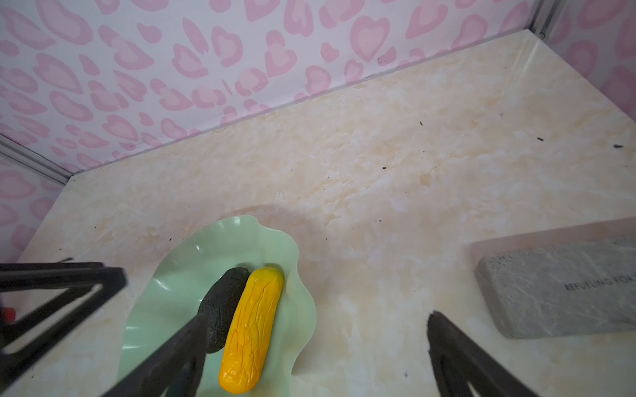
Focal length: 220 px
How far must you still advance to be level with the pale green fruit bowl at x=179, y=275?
approx. 156 mm

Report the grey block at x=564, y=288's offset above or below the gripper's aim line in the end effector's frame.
59 mm down

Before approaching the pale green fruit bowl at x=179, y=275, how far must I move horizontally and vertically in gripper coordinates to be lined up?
174 mm to the left, then 125 mm down

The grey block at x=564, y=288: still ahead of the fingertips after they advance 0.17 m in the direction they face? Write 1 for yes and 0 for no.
0

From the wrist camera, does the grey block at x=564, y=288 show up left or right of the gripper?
right

